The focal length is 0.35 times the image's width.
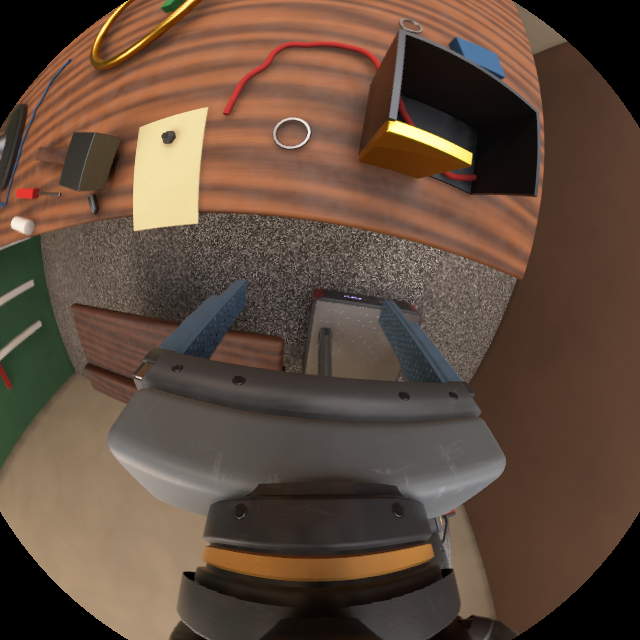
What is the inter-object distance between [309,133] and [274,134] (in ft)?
0.144

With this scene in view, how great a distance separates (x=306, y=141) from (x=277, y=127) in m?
0.043

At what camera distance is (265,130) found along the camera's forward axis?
21.1 cm

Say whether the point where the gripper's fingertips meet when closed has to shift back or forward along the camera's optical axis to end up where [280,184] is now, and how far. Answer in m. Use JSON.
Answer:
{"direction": "forward", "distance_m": 0.040}

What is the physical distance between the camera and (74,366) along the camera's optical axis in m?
1.392

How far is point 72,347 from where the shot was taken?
127.8 cm

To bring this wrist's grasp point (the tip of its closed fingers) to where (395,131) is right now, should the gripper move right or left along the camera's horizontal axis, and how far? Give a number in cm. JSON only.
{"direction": "right", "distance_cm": 6.3}

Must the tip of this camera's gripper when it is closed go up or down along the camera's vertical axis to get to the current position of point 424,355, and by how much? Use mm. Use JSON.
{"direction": "down", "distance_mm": 39}

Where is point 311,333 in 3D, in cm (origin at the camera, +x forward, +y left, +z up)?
(102.4, 3.9, -6.2)

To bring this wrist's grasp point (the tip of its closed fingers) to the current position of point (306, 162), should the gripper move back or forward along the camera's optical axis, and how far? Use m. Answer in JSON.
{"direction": "forward", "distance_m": 0.028}

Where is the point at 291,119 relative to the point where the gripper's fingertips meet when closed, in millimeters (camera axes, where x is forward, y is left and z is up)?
(-6, 31, 234)

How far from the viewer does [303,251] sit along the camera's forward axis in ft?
3.417

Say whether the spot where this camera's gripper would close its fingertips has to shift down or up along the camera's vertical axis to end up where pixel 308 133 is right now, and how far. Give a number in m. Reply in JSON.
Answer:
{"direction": "up", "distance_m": 0.214}

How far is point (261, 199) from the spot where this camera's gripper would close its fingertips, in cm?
16.3

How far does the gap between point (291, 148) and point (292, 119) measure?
1.71 inches

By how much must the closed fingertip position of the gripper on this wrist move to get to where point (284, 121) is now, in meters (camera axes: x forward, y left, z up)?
(-0.005, 0.040, 0.232)

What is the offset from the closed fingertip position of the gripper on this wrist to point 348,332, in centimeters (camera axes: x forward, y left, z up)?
(81.9, -13.6, -7.5)

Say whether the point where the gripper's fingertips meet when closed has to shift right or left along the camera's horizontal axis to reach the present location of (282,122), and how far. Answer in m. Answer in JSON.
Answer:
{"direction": "left", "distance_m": 0.042}

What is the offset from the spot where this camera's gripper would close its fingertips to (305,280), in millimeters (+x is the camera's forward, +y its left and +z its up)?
(900, 68, 179)

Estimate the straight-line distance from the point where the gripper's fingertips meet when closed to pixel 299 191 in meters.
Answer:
0.154
